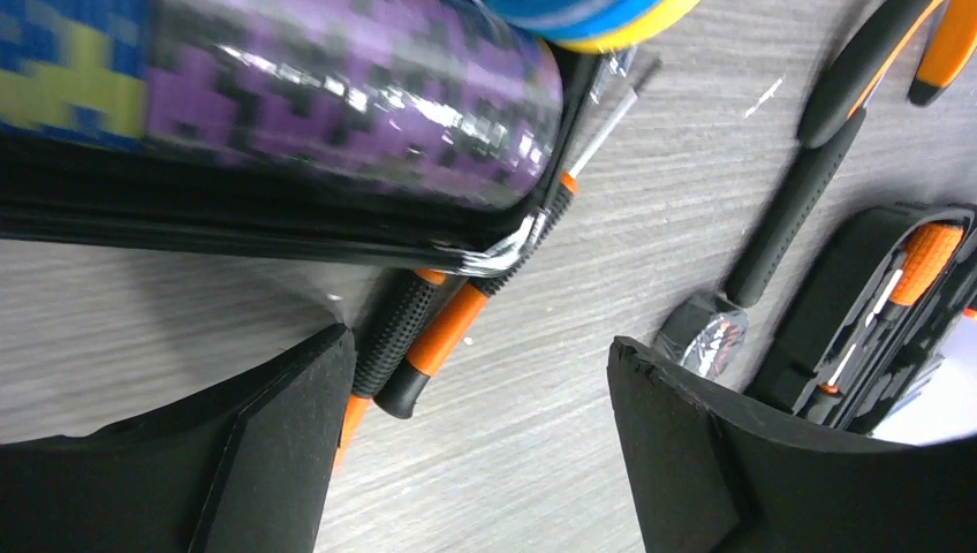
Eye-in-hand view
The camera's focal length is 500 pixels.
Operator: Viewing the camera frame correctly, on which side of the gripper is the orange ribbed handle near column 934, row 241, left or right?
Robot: right
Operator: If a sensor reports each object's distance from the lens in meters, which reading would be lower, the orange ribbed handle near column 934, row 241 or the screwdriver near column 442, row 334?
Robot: the screwdriver
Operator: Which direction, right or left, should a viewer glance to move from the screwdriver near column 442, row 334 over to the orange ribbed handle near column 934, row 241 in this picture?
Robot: right
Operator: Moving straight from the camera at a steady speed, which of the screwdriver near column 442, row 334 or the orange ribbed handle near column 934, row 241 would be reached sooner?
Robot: the screwdriver
